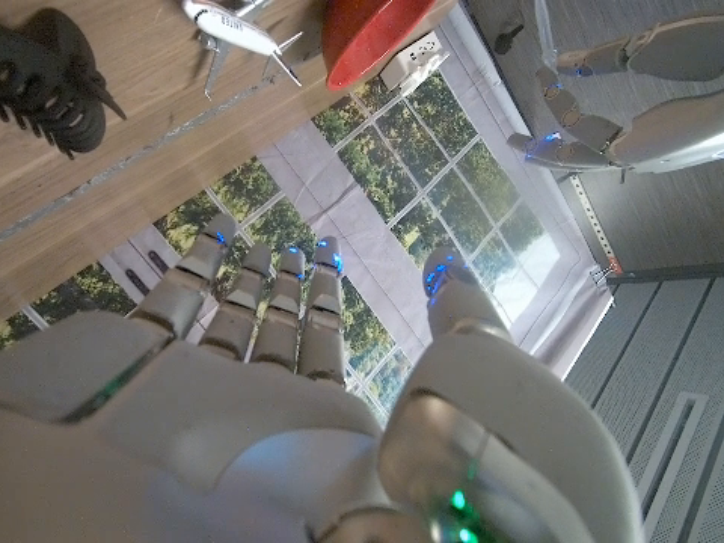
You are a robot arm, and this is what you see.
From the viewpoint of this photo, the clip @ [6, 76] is 14 cm away.
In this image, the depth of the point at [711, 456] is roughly 126 cm.
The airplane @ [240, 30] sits 25 cm from the camera.
